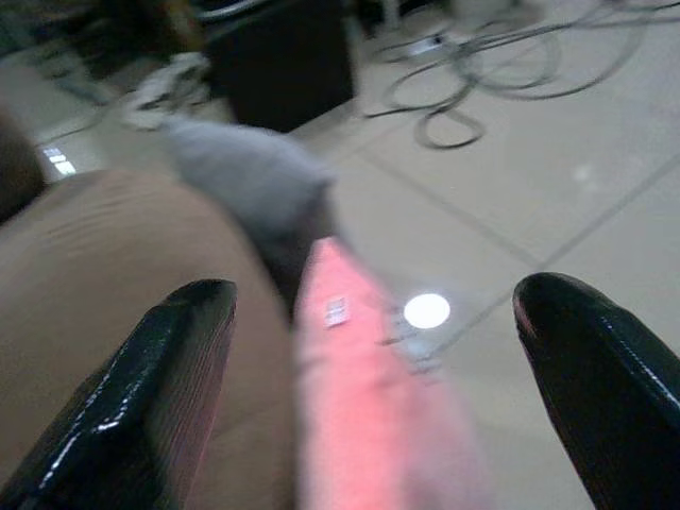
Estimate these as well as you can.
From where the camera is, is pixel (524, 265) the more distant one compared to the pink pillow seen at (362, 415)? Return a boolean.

True

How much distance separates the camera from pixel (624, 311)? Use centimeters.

7.7

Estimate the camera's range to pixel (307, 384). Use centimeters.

29.3

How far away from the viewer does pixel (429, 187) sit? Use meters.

0.951

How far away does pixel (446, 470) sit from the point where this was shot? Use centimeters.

28.6

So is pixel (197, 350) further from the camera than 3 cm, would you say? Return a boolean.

True

